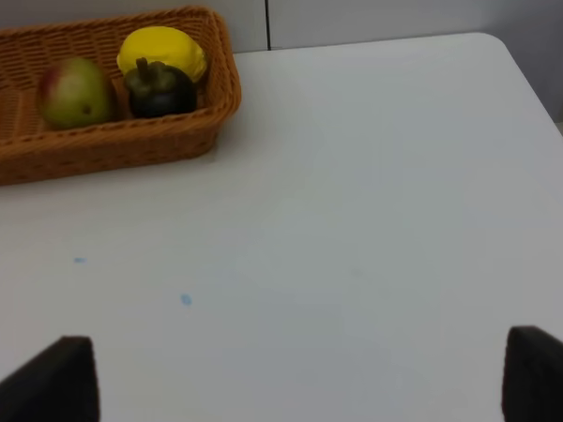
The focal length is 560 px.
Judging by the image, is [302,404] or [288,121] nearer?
[302,404]

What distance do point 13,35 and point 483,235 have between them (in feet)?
1.677

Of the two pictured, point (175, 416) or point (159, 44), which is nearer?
point (175, 416)

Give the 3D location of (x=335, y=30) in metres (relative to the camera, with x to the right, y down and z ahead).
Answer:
(0.063, -0.209, 0.661)

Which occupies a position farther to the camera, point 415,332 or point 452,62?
point 452,62

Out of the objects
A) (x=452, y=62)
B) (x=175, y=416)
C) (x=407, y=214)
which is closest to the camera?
(x=175, y=416)

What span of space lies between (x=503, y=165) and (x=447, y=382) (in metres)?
0.228

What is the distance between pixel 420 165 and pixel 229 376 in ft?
0.866

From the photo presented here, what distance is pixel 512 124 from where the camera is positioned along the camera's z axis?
0.560m

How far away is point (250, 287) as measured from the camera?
442 millimetres

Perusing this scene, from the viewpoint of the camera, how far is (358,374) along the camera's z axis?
39.1 cm

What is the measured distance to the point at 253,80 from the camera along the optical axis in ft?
2.049

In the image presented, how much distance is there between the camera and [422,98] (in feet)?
1.939

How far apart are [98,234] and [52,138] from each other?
0.297ft

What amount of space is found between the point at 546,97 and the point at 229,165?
1.564 feet

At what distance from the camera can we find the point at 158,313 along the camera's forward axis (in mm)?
430

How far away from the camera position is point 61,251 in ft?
1.554

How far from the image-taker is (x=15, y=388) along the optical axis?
93mm

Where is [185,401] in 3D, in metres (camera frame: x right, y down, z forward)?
(-0.065, 0.129, 0.383)

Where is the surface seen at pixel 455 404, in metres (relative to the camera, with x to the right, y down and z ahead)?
(0.115, 0.128, 0.376)

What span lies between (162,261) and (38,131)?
219 mm

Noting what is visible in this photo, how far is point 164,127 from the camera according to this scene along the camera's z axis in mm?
489

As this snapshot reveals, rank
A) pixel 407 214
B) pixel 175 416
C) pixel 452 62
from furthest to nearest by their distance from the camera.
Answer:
pixel 452 62
pixel 407 214
pixel 175 416
